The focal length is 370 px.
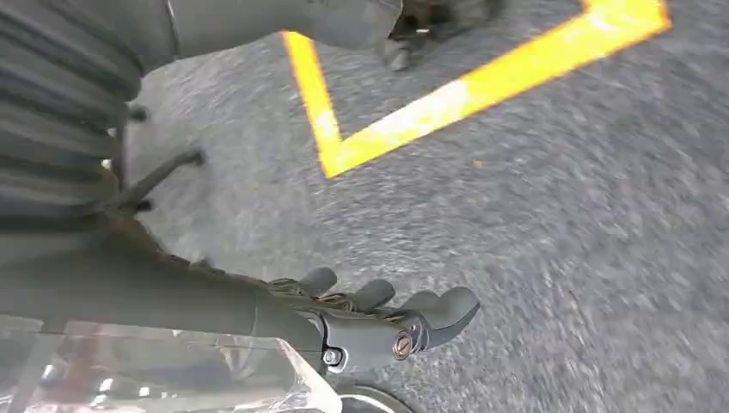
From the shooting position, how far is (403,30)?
0.793 metres
